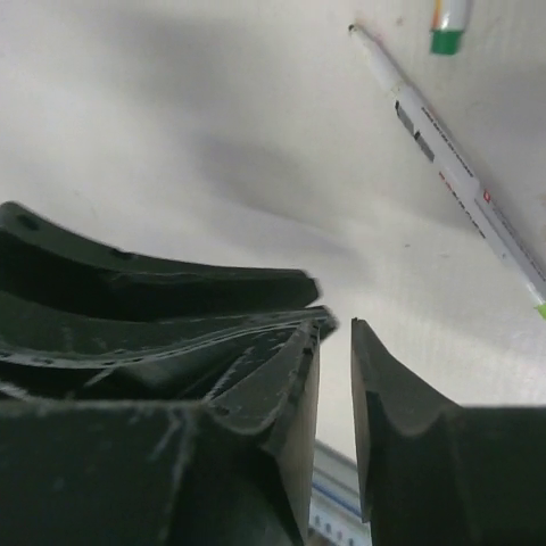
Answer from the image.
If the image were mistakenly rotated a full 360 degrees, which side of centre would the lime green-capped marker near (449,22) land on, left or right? right
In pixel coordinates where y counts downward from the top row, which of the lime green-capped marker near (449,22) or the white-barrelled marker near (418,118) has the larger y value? the white-barrelled marker
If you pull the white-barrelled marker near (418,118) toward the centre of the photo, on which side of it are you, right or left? left
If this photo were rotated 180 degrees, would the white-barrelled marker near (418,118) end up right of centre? no
